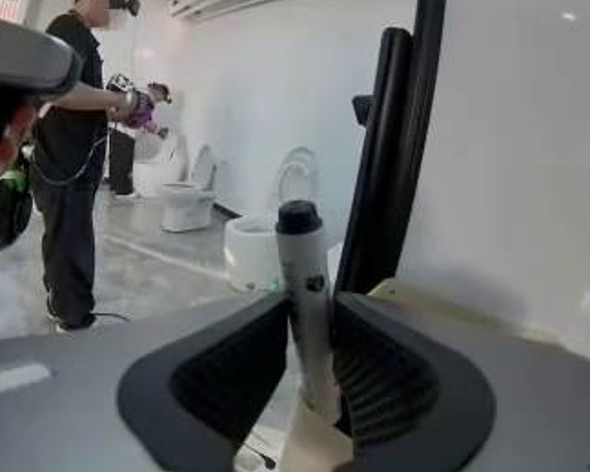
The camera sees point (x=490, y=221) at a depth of 0.145m.
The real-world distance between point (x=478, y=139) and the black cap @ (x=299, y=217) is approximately 0.125m.
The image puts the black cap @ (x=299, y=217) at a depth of 0.099m.
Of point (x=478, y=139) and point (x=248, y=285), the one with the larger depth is point (x=248, y=285).
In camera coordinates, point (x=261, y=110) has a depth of 2.555m.
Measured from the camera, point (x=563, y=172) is 0.111m away.
